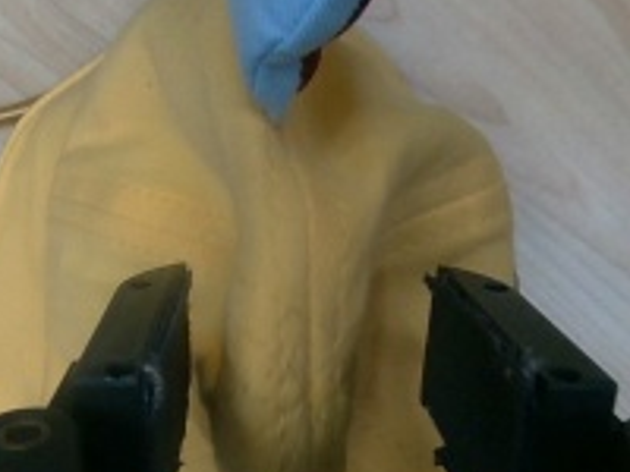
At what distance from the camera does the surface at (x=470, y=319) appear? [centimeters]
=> approximately 9.0 cm
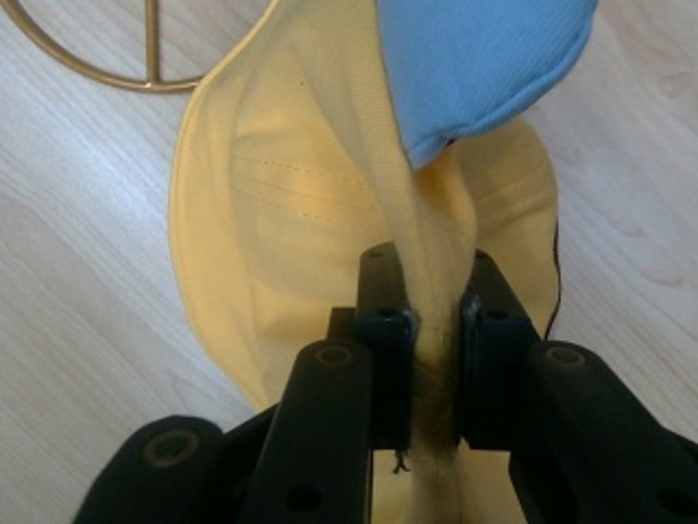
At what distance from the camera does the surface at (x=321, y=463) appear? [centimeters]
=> approximately 5.2 cm
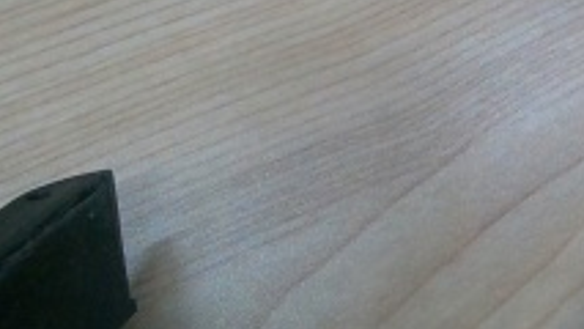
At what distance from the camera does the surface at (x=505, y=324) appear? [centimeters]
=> approximately 9.3 cm
